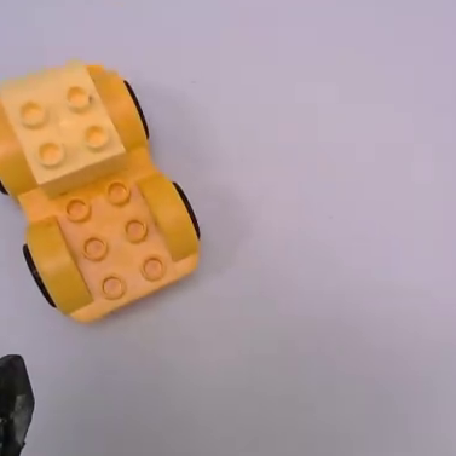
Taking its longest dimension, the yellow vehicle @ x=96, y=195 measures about 89 millimetres.
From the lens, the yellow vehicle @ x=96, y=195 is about 180 millimetres away.
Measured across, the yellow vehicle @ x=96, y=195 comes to 52 millimetres.
